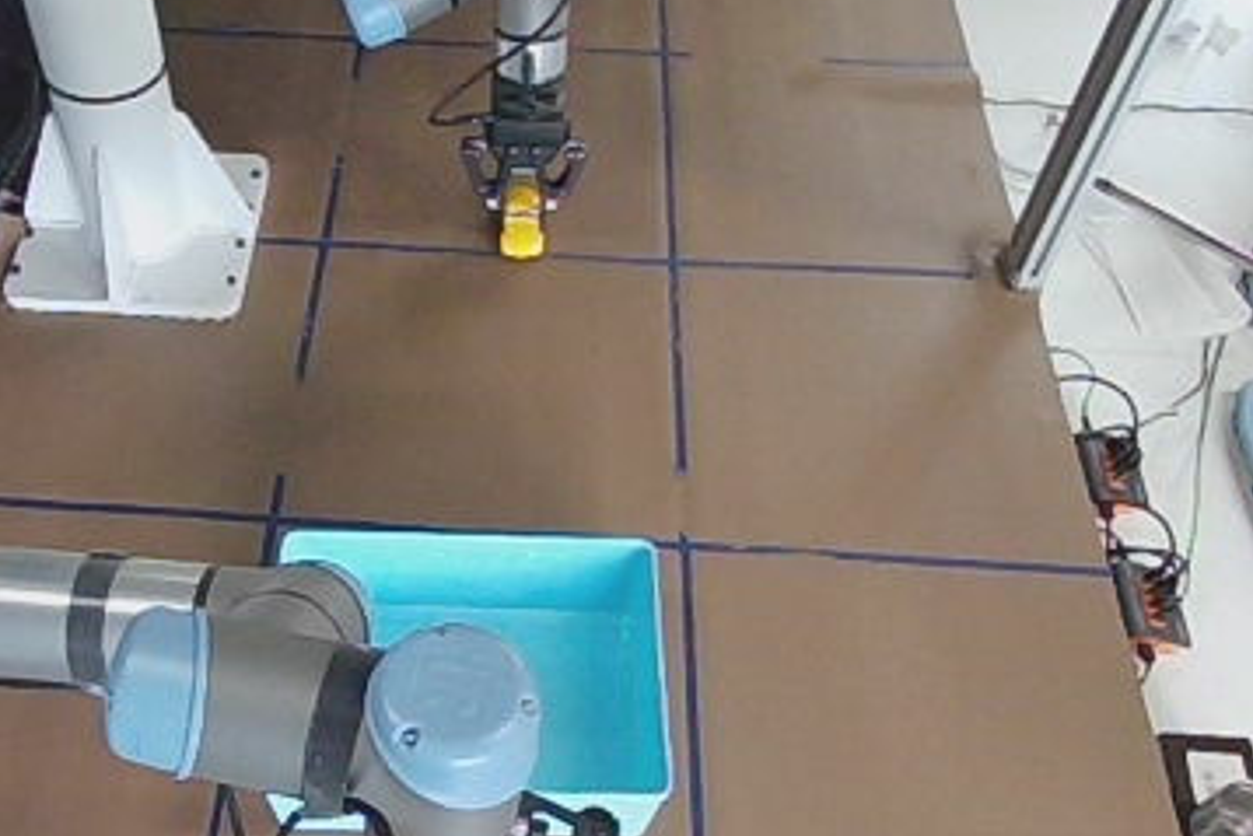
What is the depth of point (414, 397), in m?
1.35
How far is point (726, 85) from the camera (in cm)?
165.1
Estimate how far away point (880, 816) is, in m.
1.08
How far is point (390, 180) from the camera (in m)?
1.55
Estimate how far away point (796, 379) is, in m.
1.36
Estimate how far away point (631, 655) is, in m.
1.16
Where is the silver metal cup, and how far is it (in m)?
(1230, 823), 1.083 m
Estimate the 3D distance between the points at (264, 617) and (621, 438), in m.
0.77
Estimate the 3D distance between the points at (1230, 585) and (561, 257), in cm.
78.6
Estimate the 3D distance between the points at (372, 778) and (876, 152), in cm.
130.6
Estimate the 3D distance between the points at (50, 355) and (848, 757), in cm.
90.5
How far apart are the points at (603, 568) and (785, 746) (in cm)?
22.0
